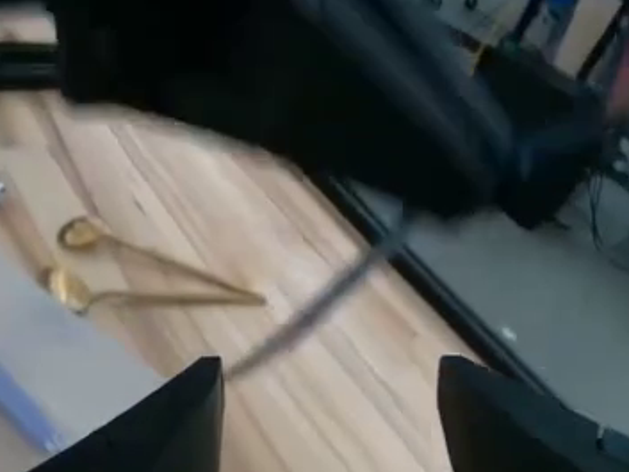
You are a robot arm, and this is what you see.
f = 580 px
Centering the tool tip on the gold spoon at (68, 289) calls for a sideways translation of 180 mm left.
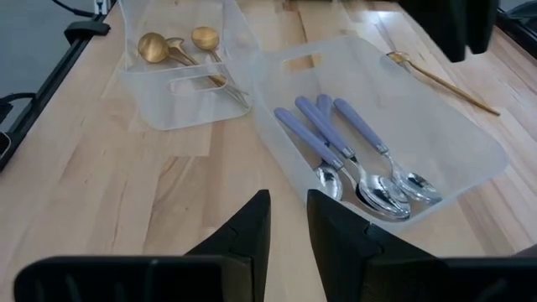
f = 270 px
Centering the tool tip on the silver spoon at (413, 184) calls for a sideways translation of 134 mm right.
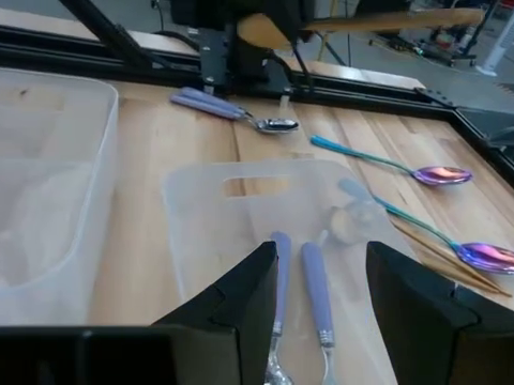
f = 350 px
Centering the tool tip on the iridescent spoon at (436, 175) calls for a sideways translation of 171 mm right.
